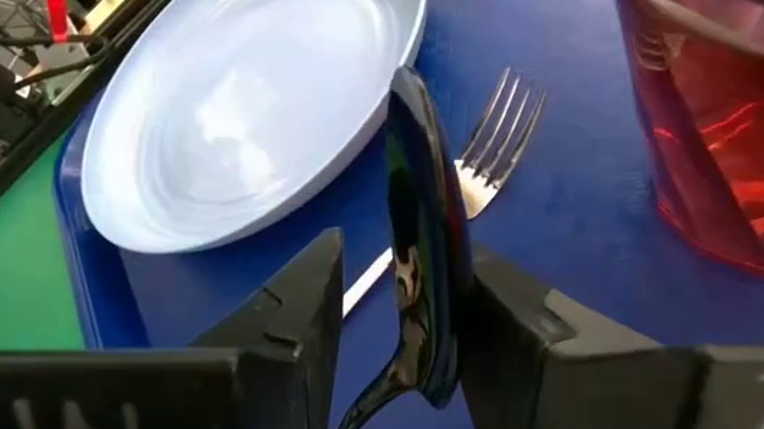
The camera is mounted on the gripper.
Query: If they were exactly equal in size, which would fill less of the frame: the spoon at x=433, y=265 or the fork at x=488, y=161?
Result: The fork.
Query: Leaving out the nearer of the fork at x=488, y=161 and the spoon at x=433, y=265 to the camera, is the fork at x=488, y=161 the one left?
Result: Yes.
